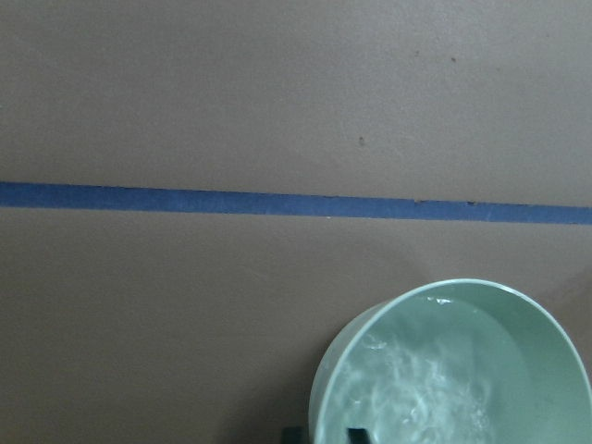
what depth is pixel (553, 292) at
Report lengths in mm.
about 225 mm
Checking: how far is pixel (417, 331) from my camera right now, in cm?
about 19.1 cm
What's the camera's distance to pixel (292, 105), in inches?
about 7.8 in
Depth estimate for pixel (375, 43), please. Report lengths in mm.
about 210 mm
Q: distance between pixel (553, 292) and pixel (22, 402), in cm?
about 24.7 cm
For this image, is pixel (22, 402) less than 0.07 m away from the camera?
nope
